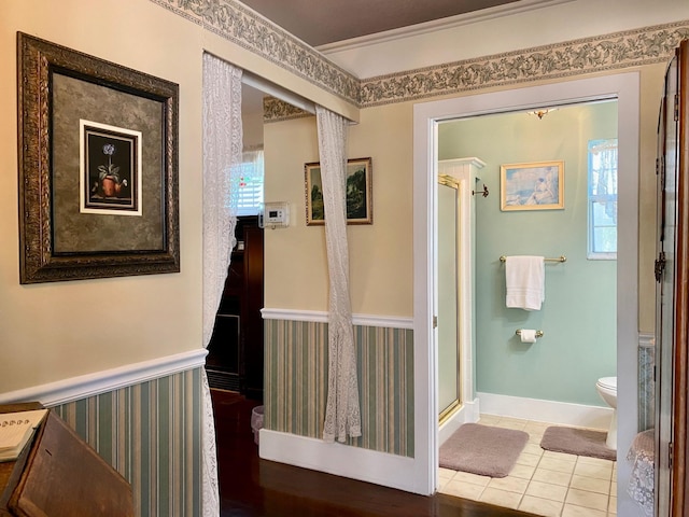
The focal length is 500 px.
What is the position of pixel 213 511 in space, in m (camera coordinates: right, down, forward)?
(-0.50, 0.96, 1.90)

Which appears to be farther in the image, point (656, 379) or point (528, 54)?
point (528, 54)

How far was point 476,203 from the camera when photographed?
4184mm

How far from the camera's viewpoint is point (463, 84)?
272 centimetres

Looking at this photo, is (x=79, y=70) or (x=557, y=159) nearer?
(x=79, y=70)

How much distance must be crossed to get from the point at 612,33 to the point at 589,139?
1.53 metres

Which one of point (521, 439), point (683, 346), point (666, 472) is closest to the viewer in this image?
point (683, 346)

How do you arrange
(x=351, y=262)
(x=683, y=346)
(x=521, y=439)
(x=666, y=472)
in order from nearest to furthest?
(x=683, y=346) → (x=666, y=472) → (x=351, y=262) → (x=521, y=439)

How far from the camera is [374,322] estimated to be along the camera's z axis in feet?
9.68

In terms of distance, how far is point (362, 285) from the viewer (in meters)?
3.00

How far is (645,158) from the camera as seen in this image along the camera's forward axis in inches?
90.7

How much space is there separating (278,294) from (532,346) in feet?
6.98

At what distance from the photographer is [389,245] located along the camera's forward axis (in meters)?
2.92

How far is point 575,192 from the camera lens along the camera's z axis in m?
3.84

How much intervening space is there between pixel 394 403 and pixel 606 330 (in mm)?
1904

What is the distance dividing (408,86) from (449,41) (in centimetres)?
32

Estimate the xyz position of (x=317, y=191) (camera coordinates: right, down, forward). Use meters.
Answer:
(-0.17, -0.42, 3.10)

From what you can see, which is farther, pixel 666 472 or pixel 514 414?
pixel 514 414

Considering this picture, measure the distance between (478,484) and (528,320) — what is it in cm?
153

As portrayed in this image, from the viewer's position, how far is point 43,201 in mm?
1358

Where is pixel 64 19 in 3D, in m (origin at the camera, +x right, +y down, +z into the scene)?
(-0.80, -0.68, 1.43)

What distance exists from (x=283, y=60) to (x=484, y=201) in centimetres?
241

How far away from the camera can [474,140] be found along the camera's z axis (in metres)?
4.19
